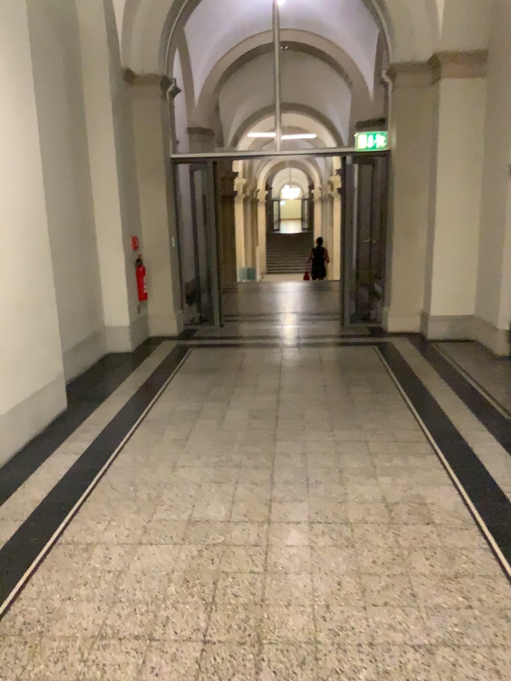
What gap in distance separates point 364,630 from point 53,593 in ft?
4.09

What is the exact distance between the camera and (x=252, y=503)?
118 inches

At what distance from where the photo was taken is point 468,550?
2.54 m

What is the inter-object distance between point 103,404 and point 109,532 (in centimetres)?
191

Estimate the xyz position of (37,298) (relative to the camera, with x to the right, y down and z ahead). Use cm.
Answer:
(-150, -24, 397)

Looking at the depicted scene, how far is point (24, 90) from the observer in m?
3.74

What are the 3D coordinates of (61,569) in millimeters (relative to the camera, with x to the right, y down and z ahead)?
(-840, 1027, 2488)

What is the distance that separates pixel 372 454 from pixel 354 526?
2.73ft

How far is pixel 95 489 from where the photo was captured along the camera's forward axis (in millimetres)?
3184

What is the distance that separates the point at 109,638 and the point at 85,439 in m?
1.96

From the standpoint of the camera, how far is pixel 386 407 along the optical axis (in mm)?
4324

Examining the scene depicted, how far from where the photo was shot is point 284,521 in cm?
282

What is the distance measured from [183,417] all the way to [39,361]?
109 centimetres

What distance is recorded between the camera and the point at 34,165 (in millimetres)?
3861

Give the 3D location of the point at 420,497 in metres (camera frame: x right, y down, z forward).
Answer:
(0.87, 0.86, 3.00)

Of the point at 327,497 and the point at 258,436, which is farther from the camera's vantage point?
the point at 258,436

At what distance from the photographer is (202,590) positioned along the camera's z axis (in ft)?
7.62

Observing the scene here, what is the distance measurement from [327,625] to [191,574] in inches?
24.4

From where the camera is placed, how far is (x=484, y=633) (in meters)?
2.05

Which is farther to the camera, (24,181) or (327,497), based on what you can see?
(24,181)
